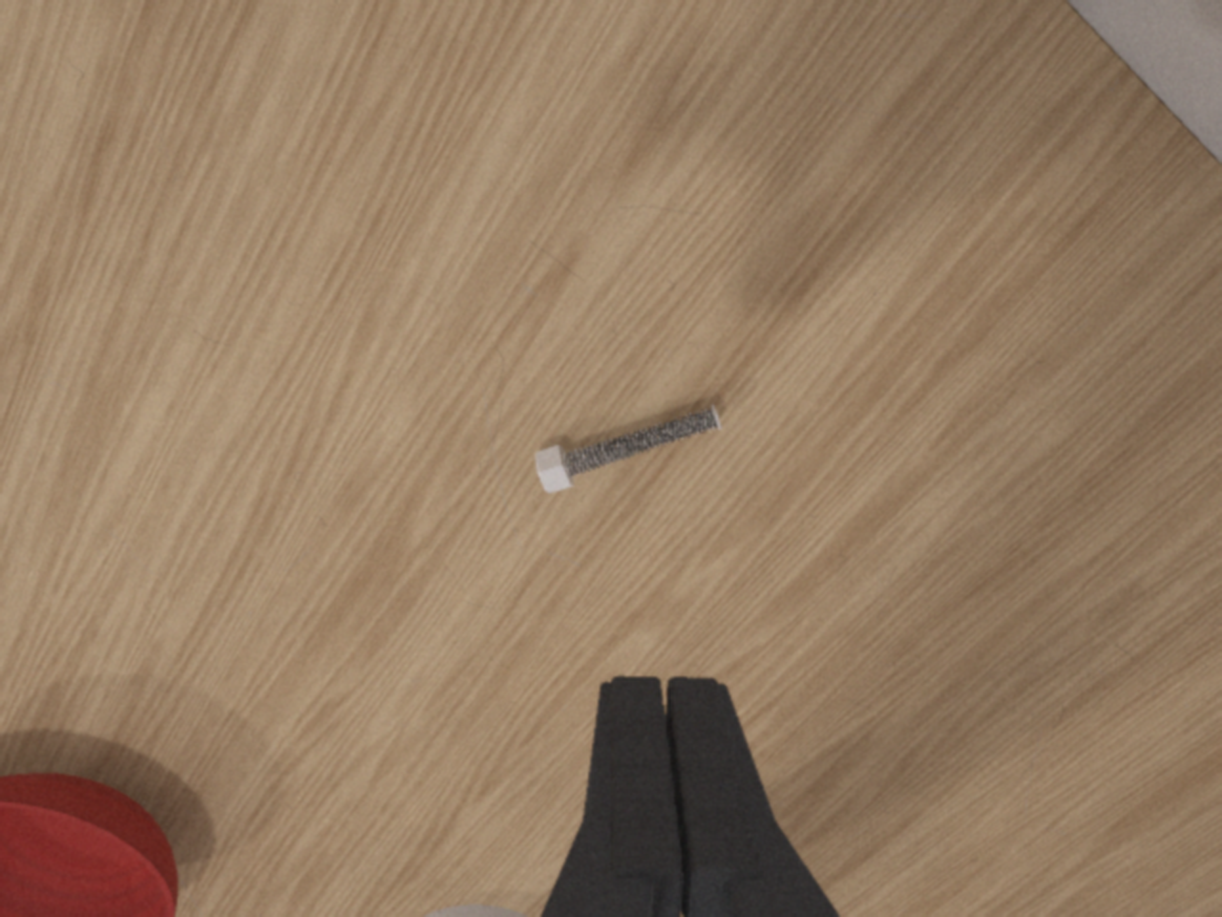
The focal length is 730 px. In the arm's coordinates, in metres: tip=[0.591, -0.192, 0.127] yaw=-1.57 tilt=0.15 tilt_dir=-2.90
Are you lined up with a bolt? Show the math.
Bolt: at (606, 451)
Where the gripper would land: (620, 386)
Error right in the picture ≈ -0.005 m
Error up in the picture ≈ -0.021 m
Picture right, in the arm's axes = (cos(yaw), sin(yaw)) = (cos(-1.57), sin(-1.57)) = (0.001, -1.000)
Picture up, in the arm's axes = (-sin(yaw), cos(yaw)) = (1.000, 0.001)
Move = error right × picture right + error up × picture up = -0.005 × (0.001, -1.000) + (-0.021) × (1.000, 0.001) = (-0.021, 0.005) m
New position = tip + move = (0.591, -0.192) + (-0.021, 0.005) = (0.570, -0.187) m
Length of the move = √((-0.021)² + 0.005²) = 0.022 m
Lined up (within 0.02 m)? 0.022 ≥ 0.02, so no
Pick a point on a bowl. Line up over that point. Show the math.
Bowl: at (79, 856)
Where the gripper would land: (620, 386)
Error right in the picture ≈ -0.265 m
Error up in the picture ≈ -0.251 m
Picture right, in the arm's axes = (cos(yaw), sin(yaw)) = (cos(-1.57), sin(-1.57)) = (0.001, -1.000)
Picture up, in the arm's axes = (-sin(yaw), cos(yaw)) = (1.000, 0.001)
Move = error right × picture right + error up × picture up = -0.265 × (0.001, -1.000) + (-0.251) × (1.000, 0.001) = (-0.251, 0.265) m
New position = tip + move = (0.591, -0.192) + (-0.251, 0.265) = (0.340, 0.073) m
Length of the move = √((-0.251)² + 0.265²) = 0.365 m
Already lined up (within 0.02 m)? 0.365 ≥ 0.02, so no
